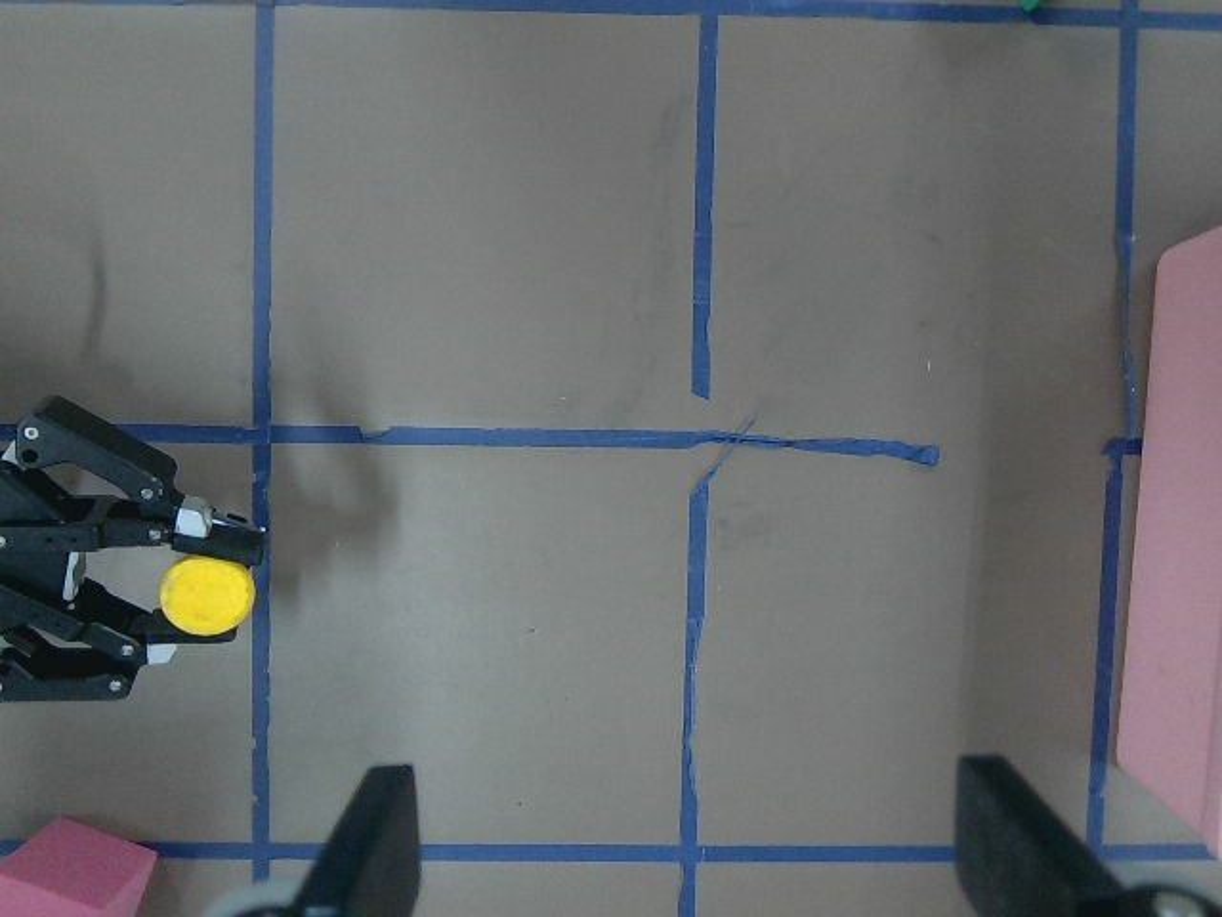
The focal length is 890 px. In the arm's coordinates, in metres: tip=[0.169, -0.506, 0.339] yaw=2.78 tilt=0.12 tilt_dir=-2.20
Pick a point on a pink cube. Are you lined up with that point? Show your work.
Pink cube: pixel (73, 870)
Going straight down, the gripper lands at: (624, 573)
Error right in the image ≈ -0.292 m
Error up in the image ≈ -0.145 m
Image right, in the arm's axes = (cos(yaw), sin(yaw)) = (cos(2.78), sin(2.78)) = (-0.935, 0.354)
Image up, in the arm's axes = (-sin(yaw), cos(yaw)) = (-0.354, -0.935)
Move = error right × image right + error up × image up = -0.292 × (-0.935, 0.354) + (-0.145) × (-0.354, -0.935) = (0.324, 0.032) m
Target = tip + move = (0.169, -0.506) + (0.324, 0.032) = (0.493, -0.474) m
Distance to move = √(0.324² + 0.032²) = 0.326 m
Lined up (within 0.02 m)? 0.326 ≥ 0.02, so no
